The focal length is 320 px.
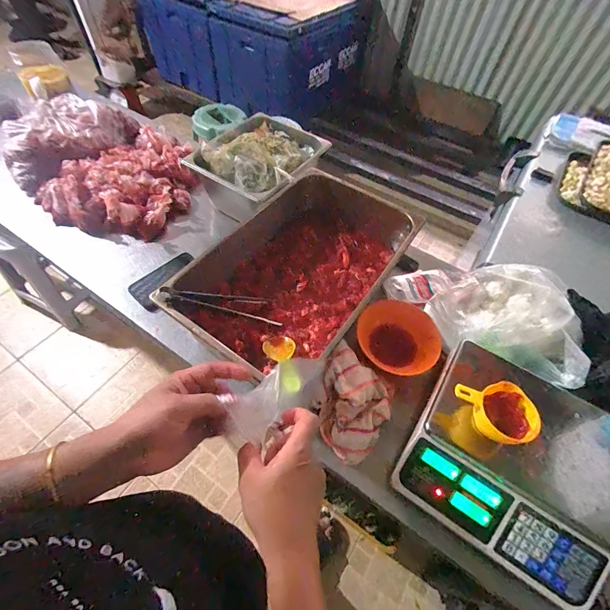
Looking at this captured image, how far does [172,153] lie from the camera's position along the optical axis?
0.917 metres

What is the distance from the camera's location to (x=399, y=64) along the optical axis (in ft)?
7.095

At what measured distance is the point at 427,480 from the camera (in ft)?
1.736

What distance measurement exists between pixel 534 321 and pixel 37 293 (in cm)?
191.0

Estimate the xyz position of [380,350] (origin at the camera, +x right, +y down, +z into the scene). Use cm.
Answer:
(16.8, 10.2, 72.3)

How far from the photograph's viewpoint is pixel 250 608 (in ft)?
1.067

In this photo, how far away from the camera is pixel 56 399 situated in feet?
4.506

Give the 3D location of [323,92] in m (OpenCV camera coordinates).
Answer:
(0.118, -1.349, 2.048)

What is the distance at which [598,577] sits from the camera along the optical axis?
1.497 ft

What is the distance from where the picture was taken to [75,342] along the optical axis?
148.2 centimetres

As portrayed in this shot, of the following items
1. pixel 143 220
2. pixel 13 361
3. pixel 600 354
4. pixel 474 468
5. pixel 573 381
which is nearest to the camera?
pixel 474 468

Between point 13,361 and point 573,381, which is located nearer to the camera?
point 573,381

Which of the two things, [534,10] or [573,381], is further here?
[534,10]

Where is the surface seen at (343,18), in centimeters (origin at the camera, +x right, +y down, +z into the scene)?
(24.2, -180.8, 203.8)

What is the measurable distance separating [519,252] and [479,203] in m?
1.489

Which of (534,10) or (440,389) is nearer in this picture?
(440,389)

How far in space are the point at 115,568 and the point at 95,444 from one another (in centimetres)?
10.8

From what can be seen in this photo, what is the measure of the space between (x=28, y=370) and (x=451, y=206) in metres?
2.529

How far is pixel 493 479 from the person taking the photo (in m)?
0.512

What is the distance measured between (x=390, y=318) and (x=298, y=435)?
0.443m

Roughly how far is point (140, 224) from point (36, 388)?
3.470 feet

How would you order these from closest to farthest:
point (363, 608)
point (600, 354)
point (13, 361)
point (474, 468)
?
point (474, 468)
point (600, 354)
point (363, 608)
point (13, 361)

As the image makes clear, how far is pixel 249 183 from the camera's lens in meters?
0.777
